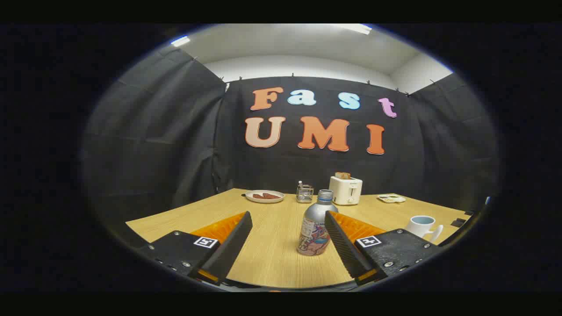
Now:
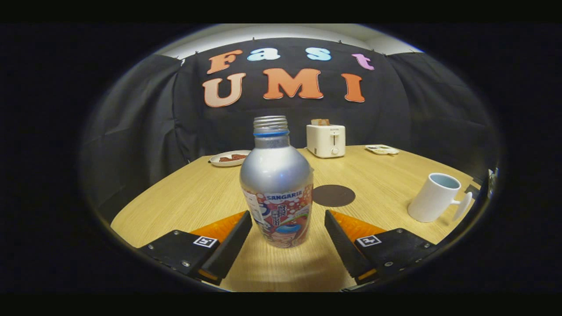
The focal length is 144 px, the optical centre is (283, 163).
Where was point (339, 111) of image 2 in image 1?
[361, 164]
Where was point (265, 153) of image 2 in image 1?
[318, 205]
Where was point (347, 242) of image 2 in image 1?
on the gripper
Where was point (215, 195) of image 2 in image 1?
[256, 223]
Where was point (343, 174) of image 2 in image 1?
hidden
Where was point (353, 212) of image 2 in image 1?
hidden
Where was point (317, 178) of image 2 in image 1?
hidden
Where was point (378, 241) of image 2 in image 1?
on the gripper
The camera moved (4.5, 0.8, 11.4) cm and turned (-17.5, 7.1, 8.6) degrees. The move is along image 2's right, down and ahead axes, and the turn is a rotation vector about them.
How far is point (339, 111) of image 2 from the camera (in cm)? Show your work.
In image 1: (361, 164)
Lens distortion: too large to triangulate
Depth: about 64.4 cm
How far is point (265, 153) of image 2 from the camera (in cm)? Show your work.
In image 1: (318, 205)
Lens distortion: too large to triangulate
Depth: about 10.9 cm
